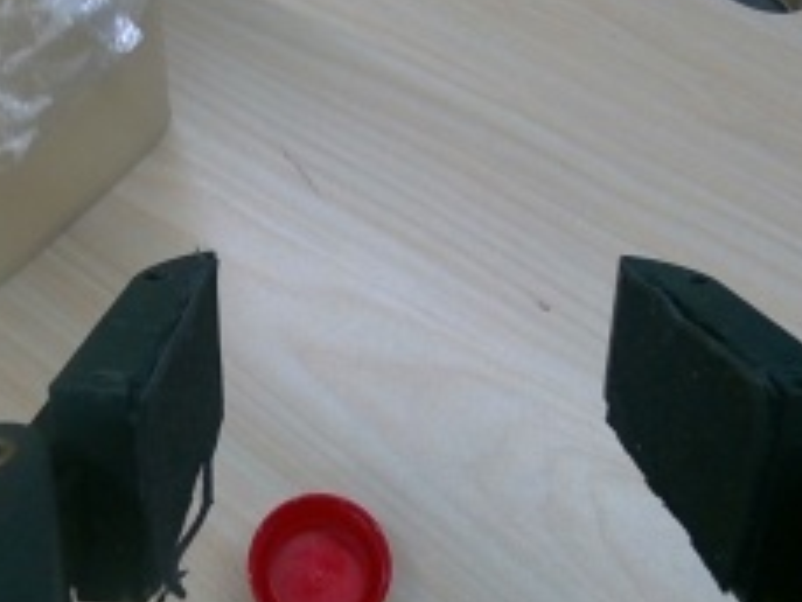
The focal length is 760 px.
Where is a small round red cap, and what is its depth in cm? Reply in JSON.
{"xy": [320, 568], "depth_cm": 18.2}
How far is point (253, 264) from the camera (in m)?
0.232
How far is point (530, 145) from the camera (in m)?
0.269
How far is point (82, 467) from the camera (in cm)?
6.9
